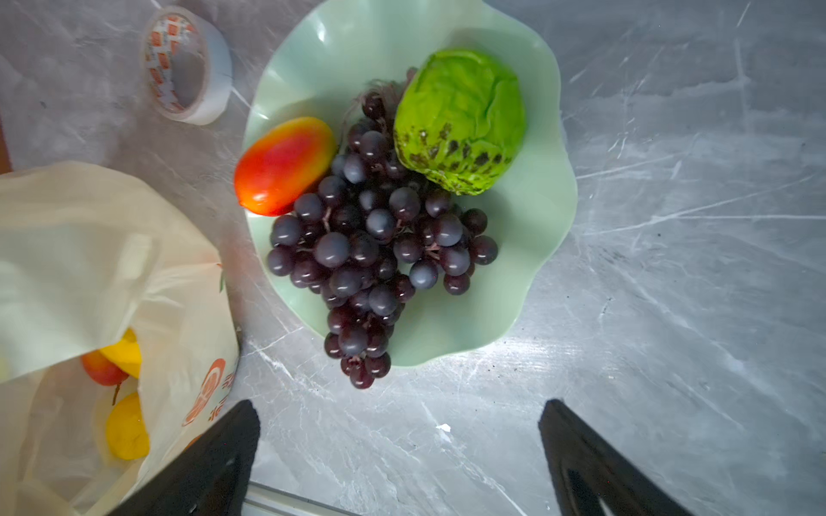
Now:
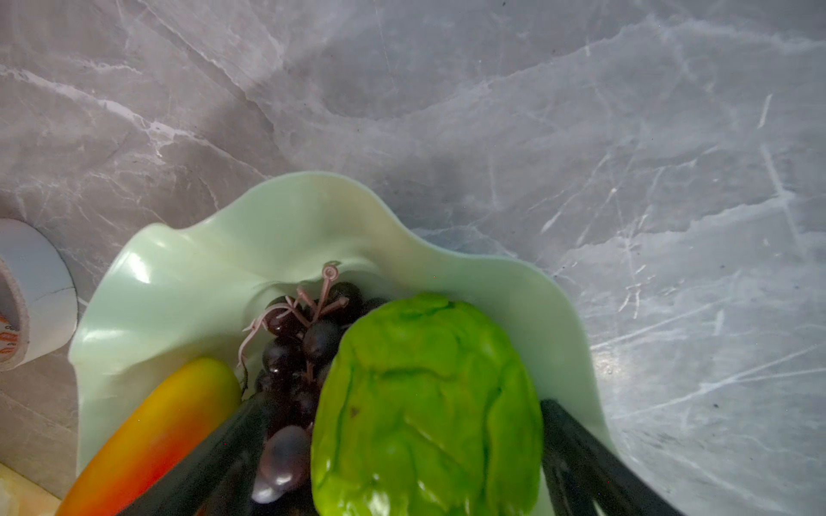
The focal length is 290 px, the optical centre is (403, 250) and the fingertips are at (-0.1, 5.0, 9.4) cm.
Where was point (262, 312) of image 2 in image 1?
[363, 93]
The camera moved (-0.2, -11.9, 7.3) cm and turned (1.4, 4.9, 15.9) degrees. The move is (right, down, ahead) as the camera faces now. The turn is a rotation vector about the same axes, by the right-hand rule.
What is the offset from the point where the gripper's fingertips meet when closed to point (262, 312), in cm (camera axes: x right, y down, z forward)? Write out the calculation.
Match in image 1: (363, 93)
Lens distortion: small, but non-square pixels can throw off triangulation
Depth ≈ 13.5 cm
Right of the camera ≈ -6.5 cm
Down from the camera ≈ 2.7 cm
Offset = (right, down, depth) − fingertips = (-6.5, 2.7, 13.5) − (-0.1, 5.0, 9.4) = (-6.4, -2.3, 4.1) cm
Between the fingers? no
